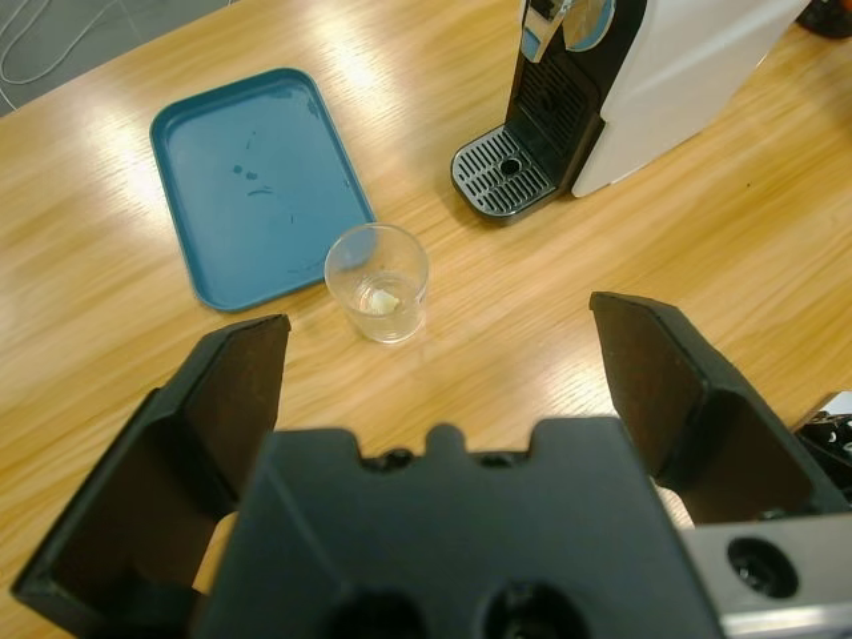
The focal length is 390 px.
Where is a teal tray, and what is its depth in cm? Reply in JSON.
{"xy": [254, 175], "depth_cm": 38.5}
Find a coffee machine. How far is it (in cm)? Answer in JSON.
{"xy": [652, 80], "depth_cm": 26.0}
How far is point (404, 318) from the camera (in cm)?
31.2
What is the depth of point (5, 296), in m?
0.35
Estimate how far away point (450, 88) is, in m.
0.42
